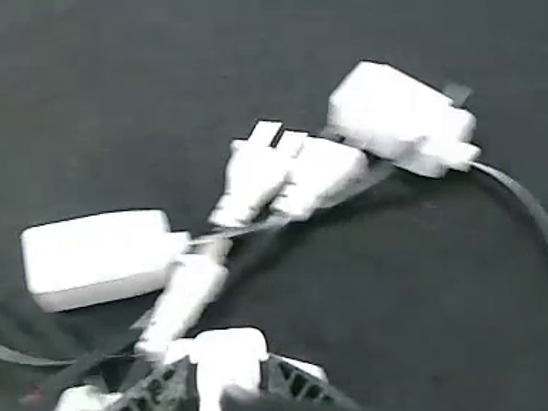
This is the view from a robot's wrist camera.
* **the white plug at (386, 113) longest visible dimension:** 6.5 centimetres
